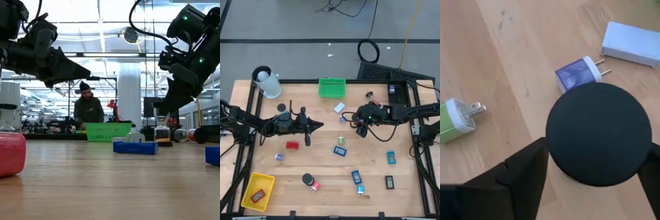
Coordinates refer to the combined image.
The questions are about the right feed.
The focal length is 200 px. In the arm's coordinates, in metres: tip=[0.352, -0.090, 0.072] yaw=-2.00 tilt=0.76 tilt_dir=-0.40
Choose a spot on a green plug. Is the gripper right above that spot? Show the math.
Green plug: at (442, 120)
Spot straight below the gripper: (590, 144)
Error right in the picture: about -0.115 m
Error up in the picture: about 0.029 m
Picture right, in the arm's axes = (cos(yaw), sin(yaw)) = (cos(-2.00), sin(-2.00)) = (-0.416, -0.909)
Picture up, in the arm's axes = (-sin(yaw), cos(yaw)) = (0.909, -0.416)
Move = error right * picture right + error up * picture up = -0.115 * (-0.416, -0.909) + 0.029 * (0.909, -0.416) = (0.074, 0.092) m
Target = tip + move = (0.352, -0.090) + (0.074, 0.092) = (0.426, 0.002) m
Distance to move = sqrt(0.074^2 + 0.092^2) = 0.118 m
Lined up (within 0.02 m)? 0.118 >= 0.02, so no
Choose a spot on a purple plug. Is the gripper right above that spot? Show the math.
Purple plug: at (577, 74)
Spot straight below the gripper: (590, 144)
Error right in the picture: about -0.006 m
Error up in the picture: about 0.071 m
Picture right, in the arm's axes = (cos(yaw), sin(yaw)) = (cos(-2.00), sin(-2.00)) = (-0.416, -0.909)
Picture up, in the arm's axes = (-sin(yaw), cos(yaw)) = (0.909, -0.416)
Move = error right * picture right + error up * picture up = -0.006 * (-0.416, -0.909) + 0.071 * (0.909, -0.416) = (0.067, -0.024) m
Target = tip + move = (0.352, -0.090) + (0.067, -0.024) = (0.419, -0.114) m
Distance to move = sqrt(0.067^2 + (-0.024)^2) = 0.071 m
Lined up (within 0.02 m)? 0.071 >= 0.02, so no
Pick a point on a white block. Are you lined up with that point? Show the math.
White block: at (633, 43)
Spot straight below the gripper: (590, 144)
Error right in the picture: about 0.051 m
Error up in the picture: about 0.115 m
Picture right, in the arm's axes = (cos(yaw), sin(yaw)) = (cos(-2.00), sin(-2.00)) = (-0.416, -0.909)
Picture up, in the arm's axes = (-sin(yaw), cos(yaw)) = (0.909, -0.416)
Move = error right * picture right + error up * picture up = 0.051 * (-0.416, -0.909) + 0.115 * (0.909, -0.416) = (0.083, -0.094) m
Target = tip + move = (0.352, -0.090) + (0.083, -0.094) = (0.435, -0.184) m
Distance to move = sqrt(0.083^2 + (-0.094)^2) = 0.125 m
Lined up (within 0.02 m)? 0.125 >= 0.02, so no
